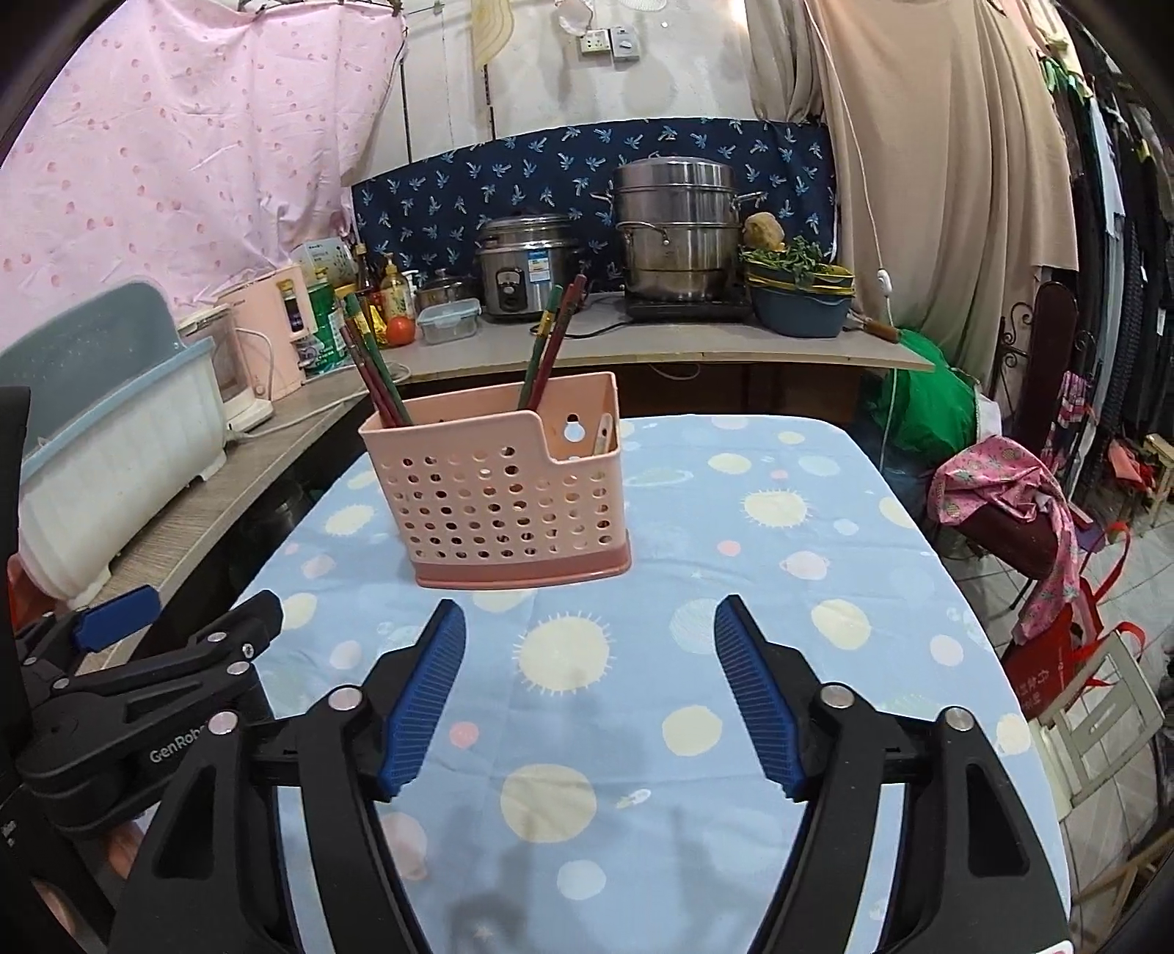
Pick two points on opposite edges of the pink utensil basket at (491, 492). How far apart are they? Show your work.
Actual span: about 16.0 cm
Edge pixels: (485, 387), (510, 588)
Apparent span = sqrt((510 - 485)^2 + (588 - 387)^2) = 203 px
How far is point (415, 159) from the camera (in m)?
1.088
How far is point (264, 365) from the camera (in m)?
0.664
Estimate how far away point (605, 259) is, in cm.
120.9
